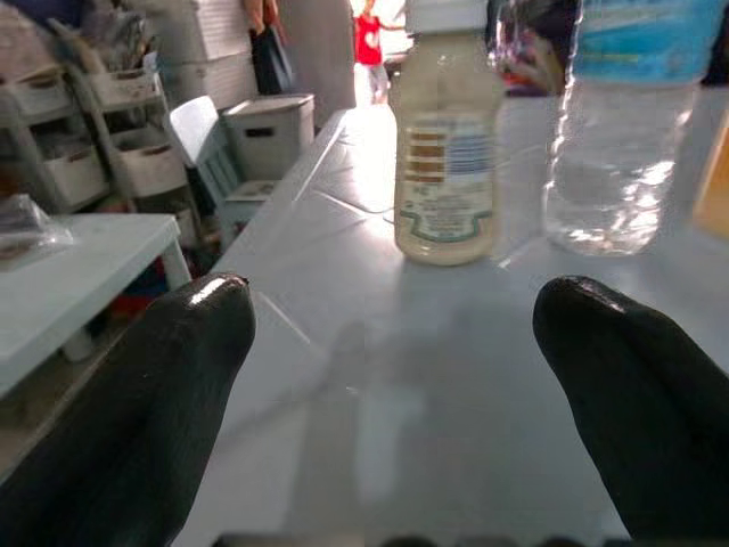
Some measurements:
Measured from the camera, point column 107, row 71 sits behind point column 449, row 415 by one thousand one hundred thirty-nine millimetres.
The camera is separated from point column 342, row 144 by five hundred forty-five millimetres.
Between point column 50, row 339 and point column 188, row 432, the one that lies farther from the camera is point column 50, row 339.
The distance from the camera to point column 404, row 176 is two hundred forty-nine millimetres.
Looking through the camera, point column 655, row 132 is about two hundred thirty millimetres away.
